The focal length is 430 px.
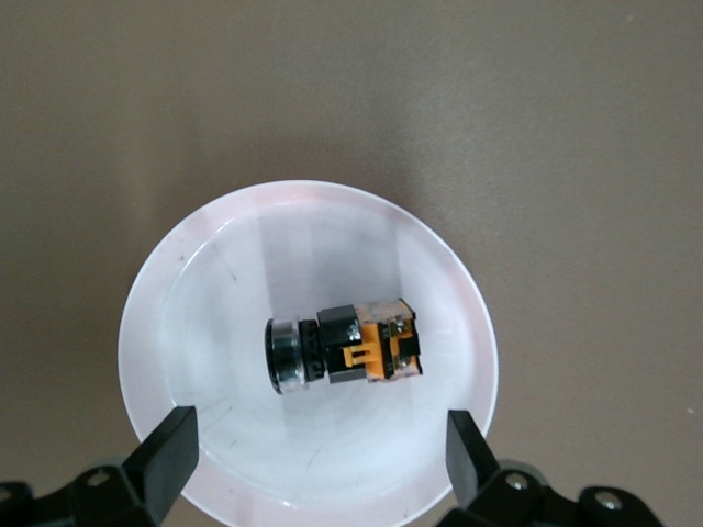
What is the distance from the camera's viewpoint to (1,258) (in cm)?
22.6

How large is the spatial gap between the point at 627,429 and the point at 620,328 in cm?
5.5

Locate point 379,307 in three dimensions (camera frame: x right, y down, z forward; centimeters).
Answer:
(1.2, 2.0, 19.9)

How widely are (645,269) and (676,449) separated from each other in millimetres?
97

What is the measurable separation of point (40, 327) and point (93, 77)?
0.136 m

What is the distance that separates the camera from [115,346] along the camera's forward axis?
0.752 feet

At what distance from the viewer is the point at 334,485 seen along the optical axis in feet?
0.751

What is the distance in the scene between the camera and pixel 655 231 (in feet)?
0.666

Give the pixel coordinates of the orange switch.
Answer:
(344, 348)

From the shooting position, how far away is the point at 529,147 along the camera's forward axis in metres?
0.201

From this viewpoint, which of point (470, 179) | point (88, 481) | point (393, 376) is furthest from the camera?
point (470, 179)

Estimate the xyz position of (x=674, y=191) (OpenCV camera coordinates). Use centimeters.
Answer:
(15.2, -3.5, 20.0)

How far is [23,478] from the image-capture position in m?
0.244

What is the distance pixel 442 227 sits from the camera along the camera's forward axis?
0.210 m

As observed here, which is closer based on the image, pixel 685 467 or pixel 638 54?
pixel 638 54

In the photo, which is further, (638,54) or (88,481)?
(638,54)

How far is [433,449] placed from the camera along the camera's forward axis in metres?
0.218

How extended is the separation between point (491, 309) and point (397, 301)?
4.9 centimetres
